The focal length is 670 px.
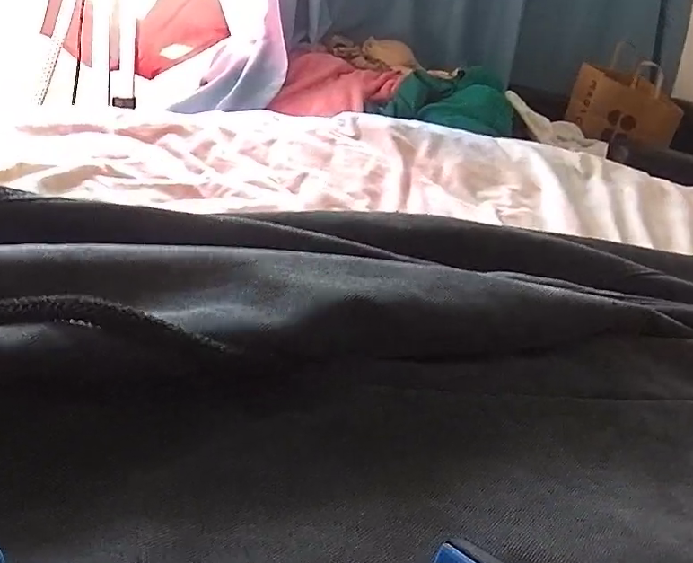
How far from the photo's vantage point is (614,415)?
33.7 cm

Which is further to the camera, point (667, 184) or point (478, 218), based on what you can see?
point (667, 184)

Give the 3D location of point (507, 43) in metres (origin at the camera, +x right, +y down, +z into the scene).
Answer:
(0.468, -0.670, 1.772)

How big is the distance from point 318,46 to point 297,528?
148.2cm

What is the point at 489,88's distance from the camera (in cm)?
136.6

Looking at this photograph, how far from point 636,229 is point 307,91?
92.2 centimetres

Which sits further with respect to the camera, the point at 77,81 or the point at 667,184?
the point at 77,81

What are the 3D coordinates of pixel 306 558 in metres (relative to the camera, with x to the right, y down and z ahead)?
(-0.011, 0.091, 0.208)

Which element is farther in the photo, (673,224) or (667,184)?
(667,184)

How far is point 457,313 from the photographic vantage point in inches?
12.78

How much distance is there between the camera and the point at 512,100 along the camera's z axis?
1506mm

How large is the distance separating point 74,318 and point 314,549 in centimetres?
12.3

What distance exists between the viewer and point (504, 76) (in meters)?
1.80

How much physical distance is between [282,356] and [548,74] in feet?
6.09

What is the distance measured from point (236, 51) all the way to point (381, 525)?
4.511ft

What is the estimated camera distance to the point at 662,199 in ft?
2.77

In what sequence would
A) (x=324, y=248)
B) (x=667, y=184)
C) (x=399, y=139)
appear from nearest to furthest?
(x=324, y=248) → (x=399, y=139) → (x=667, y=184)

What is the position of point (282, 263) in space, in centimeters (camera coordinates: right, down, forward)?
(-3.0, -0.9, 31.7)

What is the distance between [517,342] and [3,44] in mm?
1656

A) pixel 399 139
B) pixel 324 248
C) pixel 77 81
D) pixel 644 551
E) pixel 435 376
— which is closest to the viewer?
pixel 644 551

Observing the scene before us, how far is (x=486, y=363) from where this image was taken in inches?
13.18

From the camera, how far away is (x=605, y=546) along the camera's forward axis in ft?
0.80

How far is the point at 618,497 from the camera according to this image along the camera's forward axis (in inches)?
10.89
